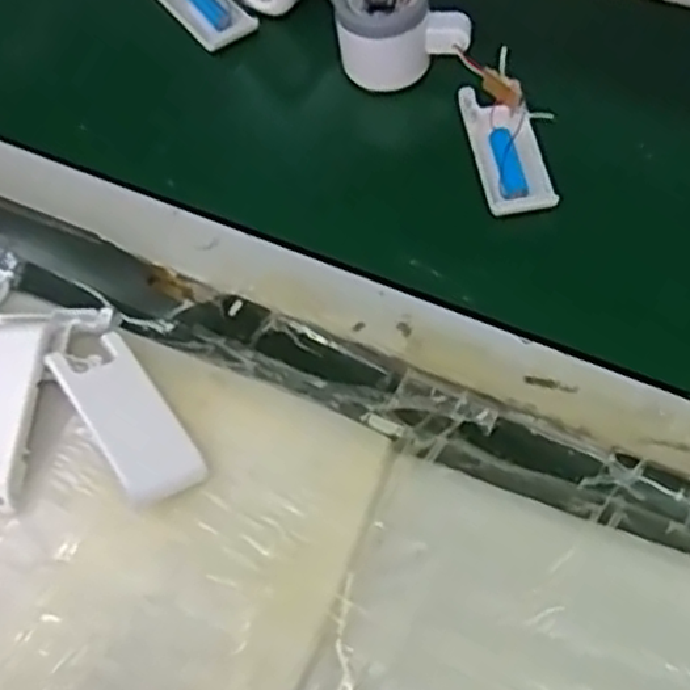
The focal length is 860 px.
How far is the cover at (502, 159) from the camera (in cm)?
52.8
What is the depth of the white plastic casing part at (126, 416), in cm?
42.6
